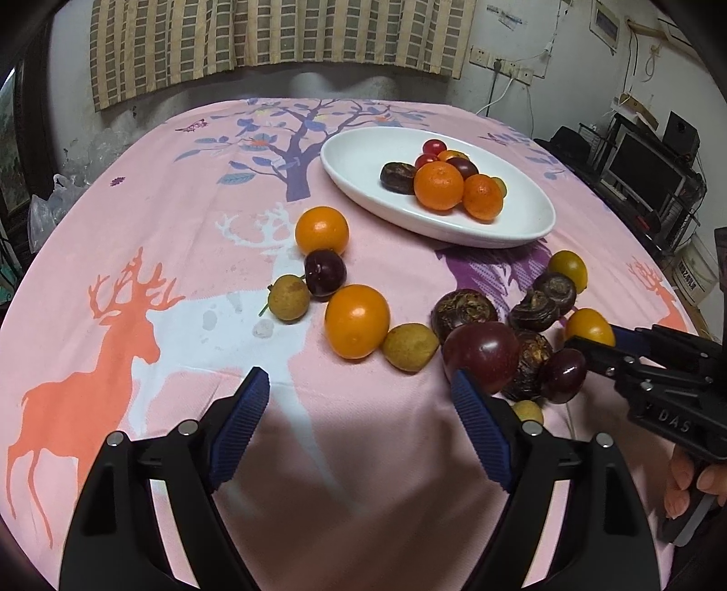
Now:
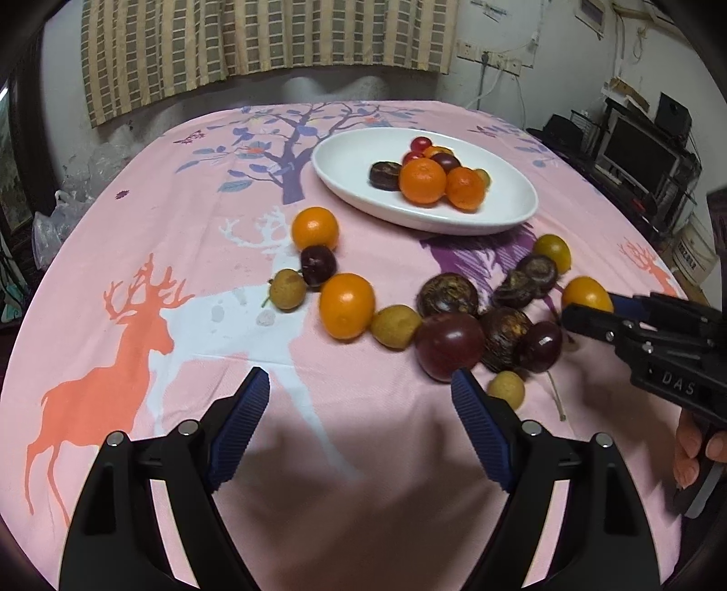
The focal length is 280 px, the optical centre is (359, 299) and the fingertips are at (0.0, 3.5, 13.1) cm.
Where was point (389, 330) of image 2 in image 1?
[404, 352]
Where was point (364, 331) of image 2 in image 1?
[375, 350]
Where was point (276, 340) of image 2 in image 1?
[275, 355]
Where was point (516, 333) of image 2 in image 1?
[537, 359]
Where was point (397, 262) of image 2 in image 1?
[410, 273]
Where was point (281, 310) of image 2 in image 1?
[281, 321]
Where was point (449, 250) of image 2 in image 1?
[464, 263]
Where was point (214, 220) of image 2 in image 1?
[211, 215]
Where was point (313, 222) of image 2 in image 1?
[321, 223]
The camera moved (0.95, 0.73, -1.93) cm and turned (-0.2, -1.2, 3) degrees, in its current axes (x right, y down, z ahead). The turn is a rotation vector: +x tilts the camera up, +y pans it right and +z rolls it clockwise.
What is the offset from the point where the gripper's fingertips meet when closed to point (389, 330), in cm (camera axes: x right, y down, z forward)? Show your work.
Same point in image 1: (404, 352)
Lens distortion: small
Corrected for the turn = (404, 352) rotated by (0.2, 1.2, -3) degrees = (413, 349)
Shift in x = 413 - 389 = 24 px
Pixels from centre = 413 - 359 = 54 px
Depth = (focal length * move right - pixels from centre * move ahead) / shift = (280 * 0.95 - 54 * (-1.93)) / 24 = (266 - (-104.22)) / 24 = 370.22 / 24 = 15.4 cm
Right of the camera = (x - centre x) * depth / focal length = (389 - 359) * 15.4 / 280 = 1.6 cm
Down from the camera = (y - centre y) * depth / focal length = (330 - 299) * 15.4 / 280 = 1.7 cm
Offset = (right, down, depth) - fingertips = (1.6, 1.7, 15.4) - (0.0, 3.5, 13.1) = (1.6, -1.8, 2.3) cm
Would the fingertips close on that exact spot? no
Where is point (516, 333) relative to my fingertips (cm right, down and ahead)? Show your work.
Same point in image 1: (537, 359)
Lens distortion: too large to triangulate
Estimated depth: about 14.7 cm
Right of the camera: about 9.3 cm
Down from the camera: about 2.0 cm
Offset = (right, down, depth) - fingertips = (9.3, 2.0, 14.7) - (0.0, 3.5, 13.1) = (9.3, -1.5, 1.6) cm
Would the fingertips close on that exact spot? no
